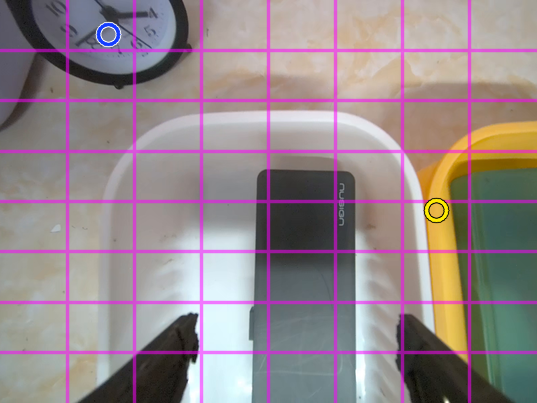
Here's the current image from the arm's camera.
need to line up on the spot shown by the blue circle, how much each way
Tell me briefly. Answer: It needs 4.7 inches to the left and 4.4 inches up.
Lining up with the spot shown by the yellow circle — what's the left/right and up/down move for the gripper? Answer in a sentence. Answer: Move 2.9 inches to the right and 1.2 inches up to align with the spot shown by the yellow circle.
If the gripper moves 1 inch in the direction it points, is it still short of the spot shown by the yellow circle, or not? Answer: Yes.
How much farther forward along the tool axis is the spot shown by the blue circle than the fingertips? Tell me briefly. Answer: The spot shown by the blue circle: 4.4 inches.
